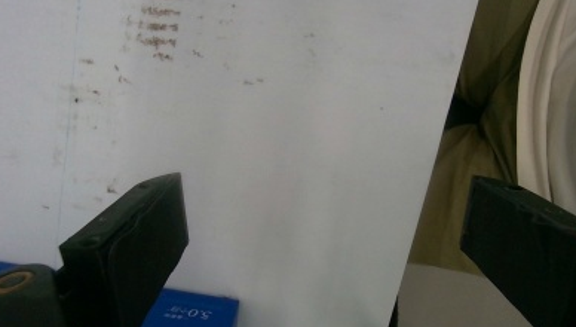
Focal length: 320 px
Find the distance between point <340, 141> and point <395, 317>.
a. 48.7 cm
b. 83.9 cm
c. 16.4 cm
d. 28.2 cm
c.
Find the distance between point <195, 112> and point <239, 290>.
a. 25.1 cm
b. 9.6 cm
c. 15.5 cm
c.
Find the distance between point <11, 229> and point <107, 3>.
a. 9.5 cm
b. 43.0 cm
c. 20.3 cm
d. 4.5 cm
c.
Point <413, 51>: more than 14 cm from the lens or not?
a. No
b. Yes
b.
